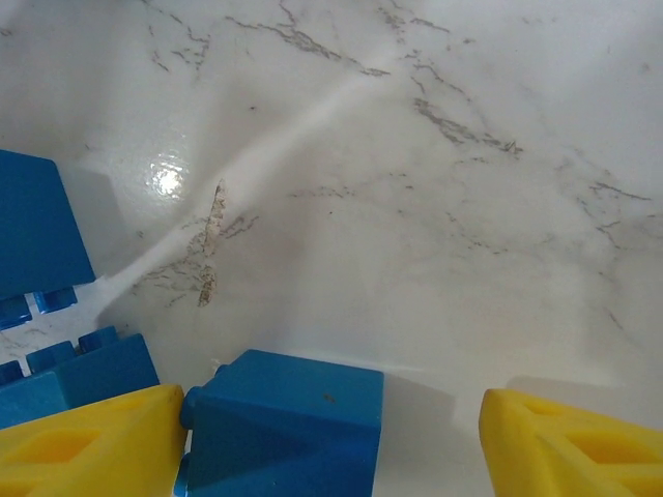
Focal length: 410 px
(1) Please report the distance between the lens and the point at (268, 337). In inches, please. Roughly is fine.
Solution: 4 in.
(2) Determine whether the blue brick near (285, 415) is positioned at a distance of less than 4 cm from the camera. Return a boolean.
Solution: False
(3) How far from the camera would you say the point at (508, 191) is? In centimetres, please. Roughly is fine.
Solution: Approximately 10 cm.
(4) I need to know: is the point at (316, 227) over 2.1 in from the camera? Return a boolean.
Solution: True
